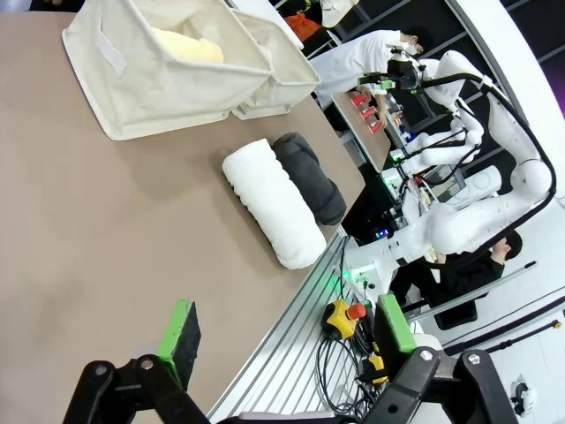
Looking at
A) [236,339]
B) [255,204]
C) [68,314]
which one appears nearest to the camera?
[68,314]

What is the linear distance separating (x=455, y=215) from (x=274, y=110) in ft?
1.912

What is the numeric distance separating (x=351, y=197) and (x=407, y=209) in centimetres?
138.5

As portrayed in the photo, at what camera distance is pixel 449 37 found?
3.664m

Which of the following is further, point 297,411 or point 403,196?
point 403,196

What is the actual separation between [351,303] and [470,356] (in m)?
0.904

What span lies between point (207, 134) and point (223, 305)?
0.938ft

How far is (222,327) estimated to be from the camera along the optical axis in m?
0.374

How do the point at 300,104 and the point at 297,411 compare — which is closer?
the point at 297,411

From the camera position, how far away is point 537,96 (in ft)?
9.991

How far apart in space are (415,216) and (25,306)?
2.394 meters

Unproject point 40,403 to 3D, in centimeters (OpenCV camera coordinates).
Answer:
(-19.9, 15.3, 17.4)

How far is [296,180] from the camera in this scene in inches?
25.20

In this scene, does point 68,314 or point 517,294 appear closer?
point 68,314

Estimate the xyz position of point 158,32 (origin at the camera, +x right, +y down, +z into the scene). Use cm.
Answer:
(-18.3, -27.5, 39.5)

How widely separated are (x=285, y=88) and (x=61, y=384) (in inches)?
24.66

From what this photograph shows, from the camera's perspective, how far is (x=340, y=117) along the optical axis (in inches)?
85.58

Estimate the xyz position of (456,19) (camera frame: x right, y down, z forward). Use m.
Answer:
(2.539, -2.862, 3.503)

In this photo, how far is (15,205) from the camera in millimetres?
229

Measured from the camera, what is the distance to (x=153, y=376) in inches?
3.42

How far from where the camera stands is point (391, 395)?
0.076 metres

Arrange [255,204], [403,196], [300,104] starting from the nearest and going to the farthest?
[255,204], [300,104], [403,196]

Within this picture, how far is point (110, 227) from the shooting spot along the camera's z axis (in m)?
0.311
